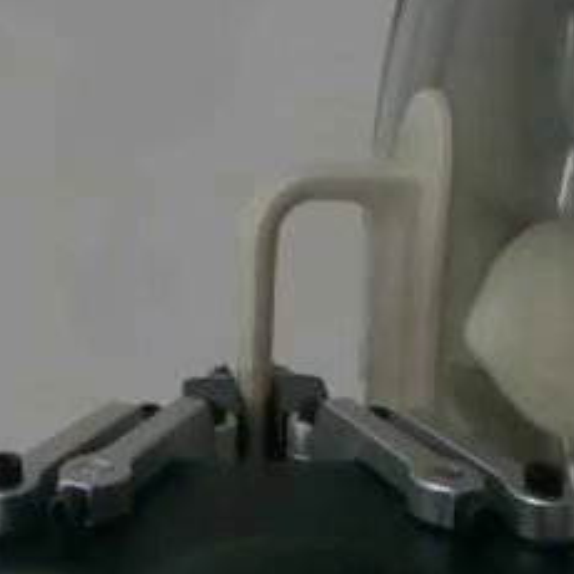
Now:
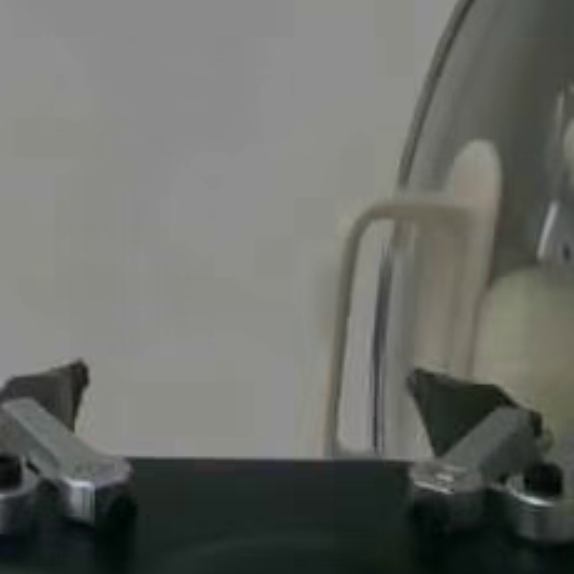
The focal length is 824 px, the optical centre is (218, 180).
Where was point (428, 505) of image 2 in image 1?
on the gripper
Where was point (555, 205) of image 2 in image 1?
out of view
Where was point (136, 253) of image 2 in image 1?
[120, 231]
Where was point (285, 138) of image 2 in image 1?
[273, 90]
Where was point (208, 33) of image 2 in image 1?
out of view
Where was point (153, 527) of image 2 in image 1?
on the gripper
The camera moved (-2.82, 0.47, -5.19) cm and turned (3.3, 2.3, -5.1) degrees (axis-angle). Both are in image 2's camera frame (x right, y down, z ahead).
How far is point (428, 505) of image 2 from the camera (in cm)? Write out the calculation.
In image 1: it moves with the camera, so can't triangulate
Estimated depth ≈ 15.0 cm
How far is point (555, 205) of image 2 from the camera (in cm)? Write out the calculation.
In image 1: out of view, so can't triangulate
Estimated depth ≈ 34.2 cm
